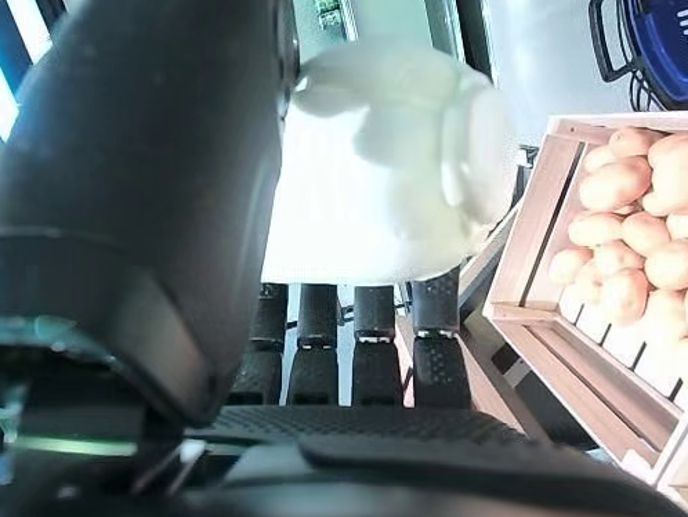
Is the gap between the camera and the point at (390, 161) smaller than 9 inches?
Answer: Yes
Can you tell how far the white stem near (384, 163) is from the camera? (Unit: inches)
Answer: 4.2 inches
What distance separates the point at (68, 281) from the camera? (Unit: inches)
Answer: 1.9 inches
Please report the distance between the lens and the point at (424, 141). (Unit: inches)
Answer: 4.2 inches
Camera-to-point at (133, 245) range? (Unit: inches)
Answer: 2.0 inches
Give me the depth of the point at (440, 109). (Unit: inches)
Answer: 4.2 inches
Now find how far the white stem near (384, 163) is from the point at (68, 281). (Unit: inches)
Answer: 3.0 inches
What depth does the camera see the point at (33, 212) at? (Unit: inches)
Answer: 2.0 inches
